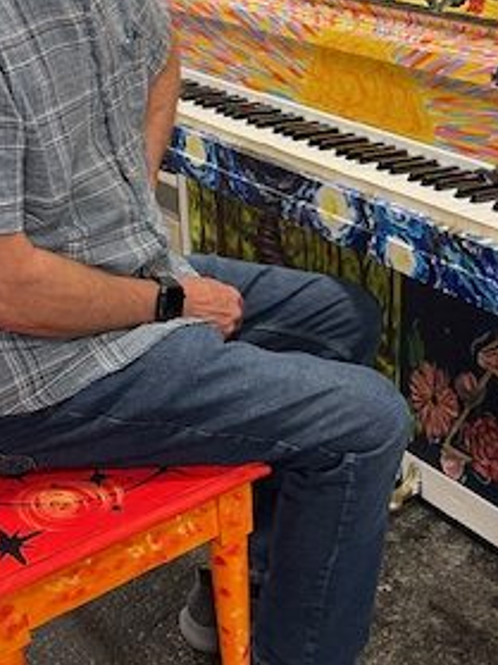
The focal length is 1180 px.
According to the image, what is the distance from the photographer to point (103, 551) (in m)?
1.39

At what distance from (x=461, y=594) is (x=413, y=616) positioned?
10 centimetres

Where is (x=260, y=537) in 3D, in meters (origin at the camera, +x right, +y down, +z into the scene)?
(0.02, 0.30, 1.81)

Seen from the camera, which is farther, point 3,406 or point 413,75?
point 413,75

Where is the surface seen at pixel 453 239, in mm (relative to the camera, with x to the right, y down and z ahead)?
(255, -115, 1447)

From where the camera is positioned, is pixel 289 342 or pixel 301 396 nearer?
pixel 301 396

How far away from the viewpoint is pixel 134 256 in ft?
4.81

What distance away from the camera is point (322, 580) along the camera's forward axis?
154cm

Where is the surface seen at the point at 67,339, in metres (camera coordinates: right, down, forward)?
(-0.21, 0.01, 1.40)

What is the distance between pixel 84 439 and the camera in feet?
4.69

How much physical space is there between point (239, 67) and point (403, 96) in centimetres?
42

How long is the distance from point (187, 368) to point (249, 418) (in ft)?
0.31

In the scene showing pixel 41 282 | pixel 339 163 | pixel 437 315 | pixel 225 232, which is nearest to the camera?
pixel 41 282

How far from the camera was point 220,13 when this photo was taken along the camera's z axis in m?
2.02

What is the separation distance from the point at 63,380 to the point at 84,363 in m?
0.03

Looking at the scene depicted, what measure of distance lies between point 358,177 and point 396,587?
31.4 inches

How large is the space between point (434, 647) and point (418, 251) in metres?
0.73

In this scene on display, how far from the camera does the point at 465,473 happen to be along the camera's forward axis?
2.14 m

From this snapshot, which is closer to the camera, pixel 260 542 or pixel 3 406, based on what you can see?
pixel 3 406

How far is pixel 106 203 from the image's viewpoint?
1424 mm

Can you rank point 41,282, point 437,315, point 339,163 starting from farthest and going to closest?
point 437,315 > point 339,163 > point 41,282

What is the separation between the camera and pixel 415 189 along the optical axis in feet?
5.07

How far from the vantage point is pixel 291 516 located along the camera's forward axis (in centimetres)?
153
